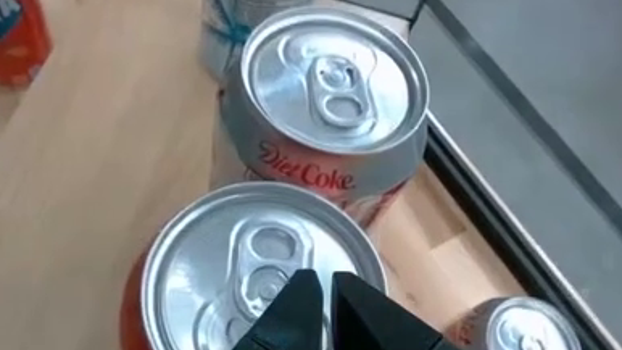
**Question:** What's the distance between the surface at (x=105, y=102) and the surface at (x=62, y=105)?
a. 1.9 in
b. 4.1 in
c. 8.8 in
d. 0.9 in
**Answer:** d.

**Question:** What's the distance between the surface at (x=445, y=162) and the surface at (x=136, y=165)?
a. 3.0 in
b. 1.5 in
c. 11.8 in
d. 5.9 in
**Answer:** c.

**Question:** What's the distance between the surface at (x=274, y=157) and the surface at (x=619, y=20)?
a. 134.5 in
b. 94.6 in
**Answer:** b.

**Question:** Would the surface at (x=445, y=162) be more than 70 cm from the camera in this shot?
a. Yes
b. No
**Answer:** b.

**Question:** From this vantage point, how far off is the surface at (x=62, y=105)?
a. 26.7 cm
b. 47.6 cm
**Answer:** a.

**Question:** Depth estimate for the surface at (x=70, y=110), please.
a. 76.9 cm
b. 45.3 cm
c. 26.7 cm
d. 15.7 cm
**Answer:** c.

